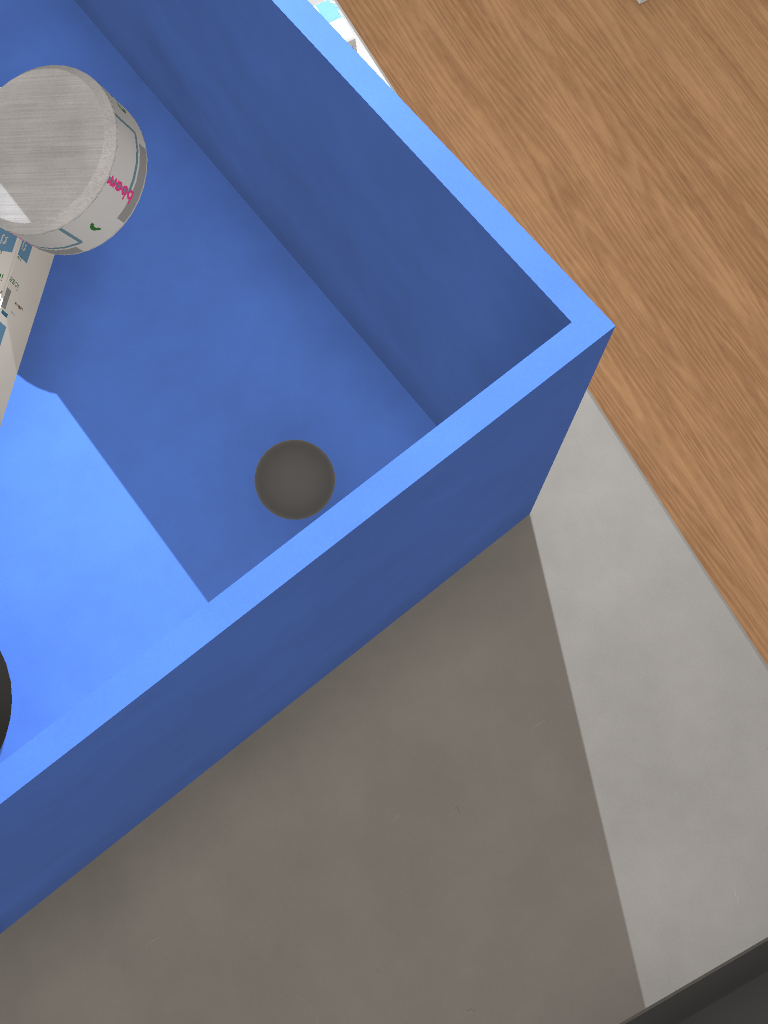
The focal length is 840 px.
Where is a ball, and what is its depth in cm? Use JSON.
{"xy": [294, 479], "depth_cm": 40.0}
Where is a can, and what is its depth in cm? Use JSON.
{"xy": [66, 160], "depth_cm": 40.2}
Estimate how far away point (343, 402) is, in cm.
44.8
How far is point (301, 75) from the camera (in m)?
0.267
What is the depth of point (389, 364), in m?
0.440
